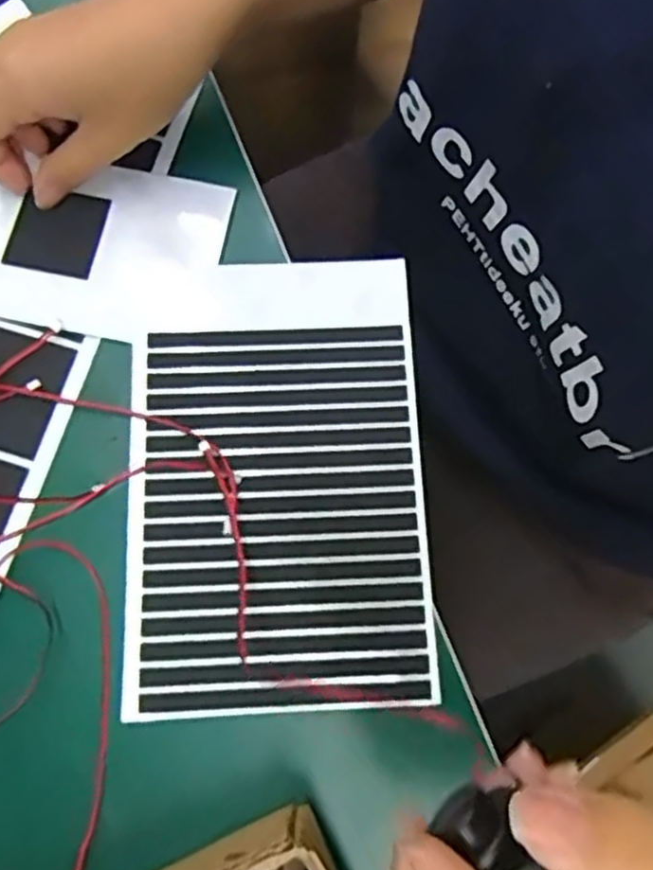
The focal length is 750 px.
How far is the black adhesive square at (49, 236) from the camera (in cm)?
33.5
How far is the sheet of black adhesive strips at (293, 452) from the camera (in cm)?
31.2
